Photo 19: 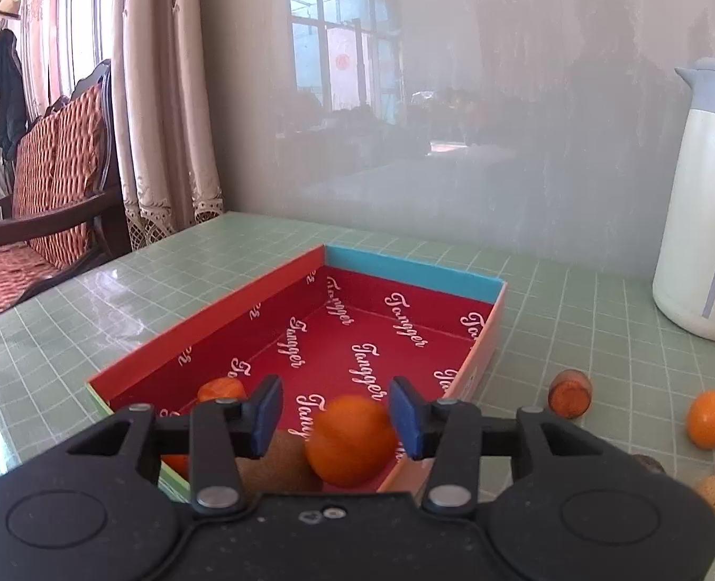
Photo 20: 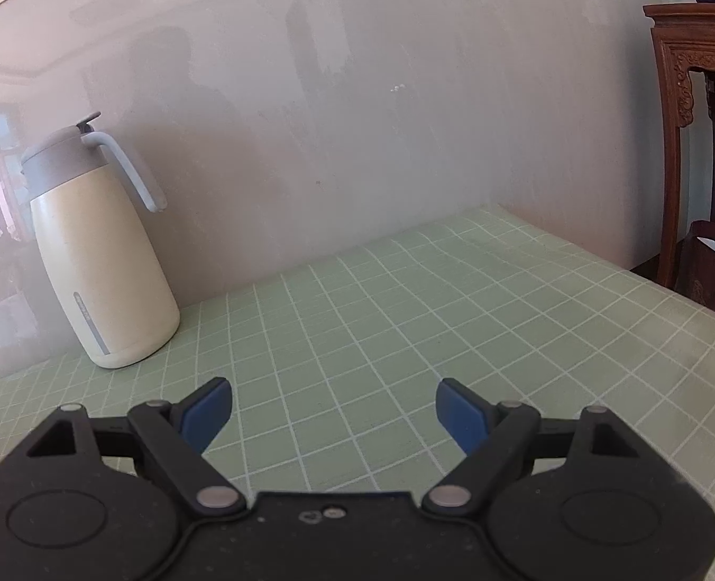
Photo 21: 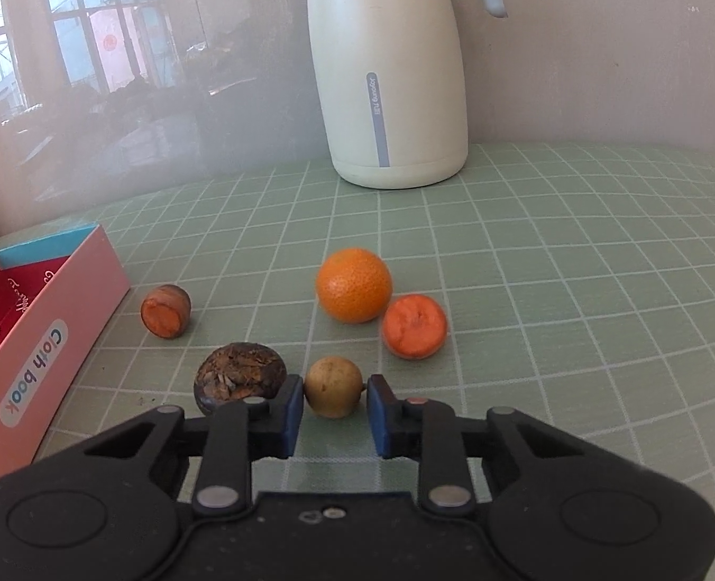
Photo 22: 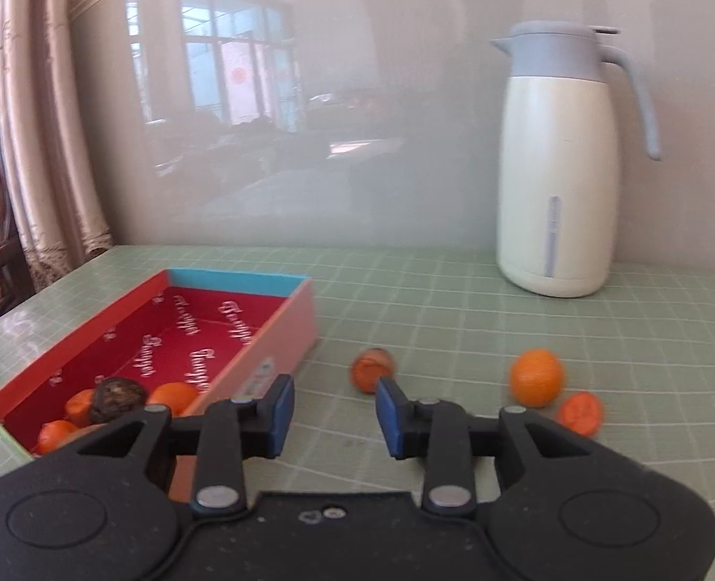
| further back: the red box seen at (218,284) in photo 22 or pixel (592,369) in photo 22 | The red box seen at (218,284) in photo 22. |
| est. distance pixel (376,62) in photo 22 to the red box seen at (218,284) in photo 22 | 13 in. |
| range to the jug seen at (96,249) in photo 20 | 13 in. |
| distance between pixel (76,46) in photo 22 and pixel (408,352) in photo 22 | 35 in. |
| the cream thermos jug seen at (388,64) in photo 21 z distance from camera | 10 in. |
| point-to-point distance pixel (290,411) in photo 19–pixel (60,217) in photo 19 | 27 in. |
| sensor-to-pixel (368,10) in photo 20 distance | 17 in. |
